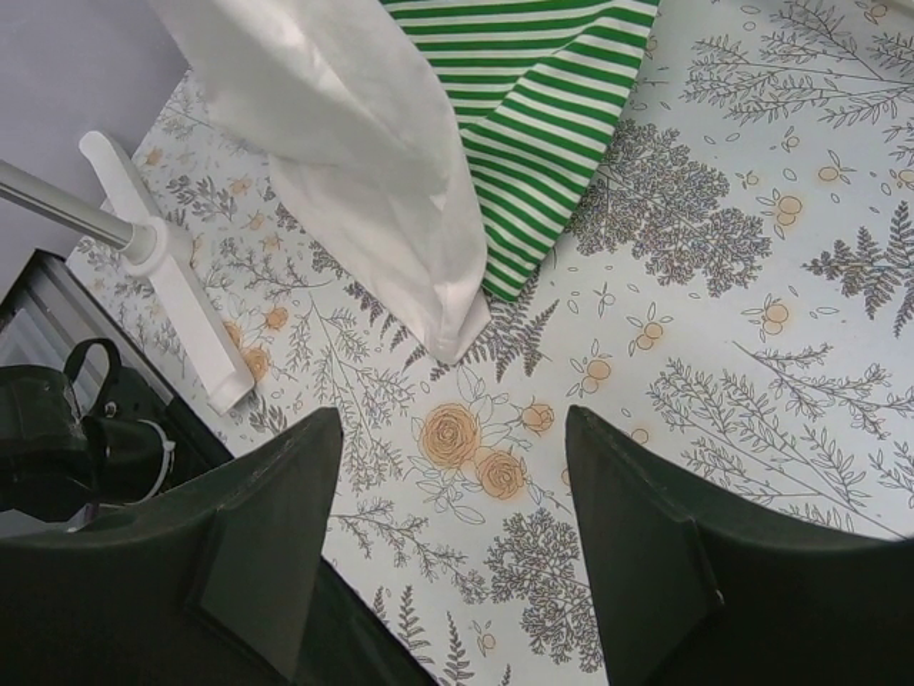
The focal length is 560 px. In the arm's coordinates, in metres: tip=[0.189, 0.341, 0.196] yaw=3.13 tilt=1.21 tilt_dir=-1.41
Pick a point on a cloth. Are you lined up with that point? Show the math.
Cloth: pixel (537, 75)
Spot straight below the gripper: (596, 473)
Error right in the picture ≈ -0.001 m
Error up in the picture ≈ 0.207 m
Picture right, in the arm's axes = (cos(yaw), sin(yaw)) = (cos(3.13), sin(3.13)) = (-1.000, 0.012)
Picture up, in the arm's axes = (-sin(yaw), cos(yaw)) = (-0.012, -1.000)
Move = error right · picture right + error up · picture up = -0.001 · (-1.000, 0.012) + 0.207 · (-0.012, -1.000) = (-0.001, -0.207) m
Goal = tip + move = (0.189, 0.341) + (-0.001, -0.207) = (0.188, 0.134) m
Distance to move = √((-0.001)² + (-0.207)²) = 0.207 m
Lined up (within 0.02 m)? 0.207 ≥ 0.02, so no
